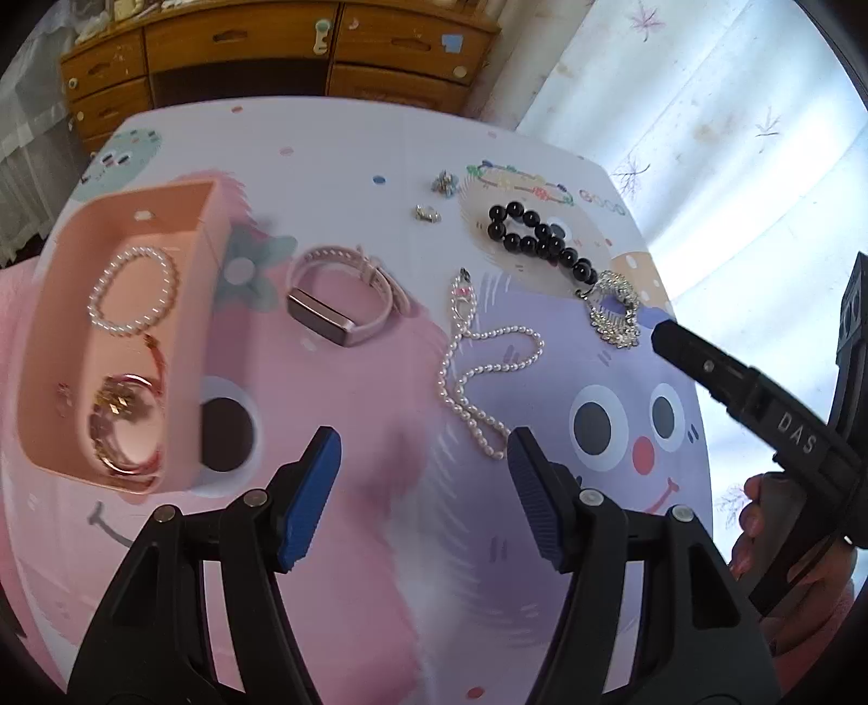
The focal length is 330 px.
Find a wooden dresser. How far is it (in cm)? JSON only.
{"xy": [438, 62], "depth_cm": 57.8}
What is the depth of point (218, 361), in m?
0.171
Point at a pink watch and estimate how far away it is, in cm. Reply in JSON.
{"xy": [318, 316], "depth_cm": 17.7}
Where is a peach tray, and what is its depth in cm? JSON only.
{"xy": [182, 218], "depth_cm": 17.5}
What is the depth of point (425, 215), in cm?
25.2
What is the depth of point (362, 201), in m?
0.246
